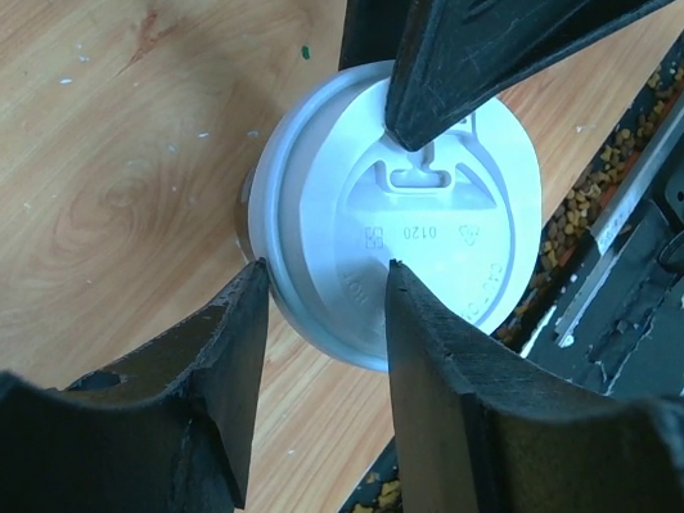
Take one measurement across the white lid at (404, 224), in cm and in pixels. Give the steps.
Actual size ~ 8.5 cm
Edges: (256, 171), (532, 271)
Size in the image = sqrt((532 - 256)**2 + (271 - 171)**2) = 294 px
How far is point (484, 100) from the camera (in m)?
0.14
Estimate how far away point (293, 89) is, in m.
0.24
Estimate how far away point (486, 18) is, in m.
0.13
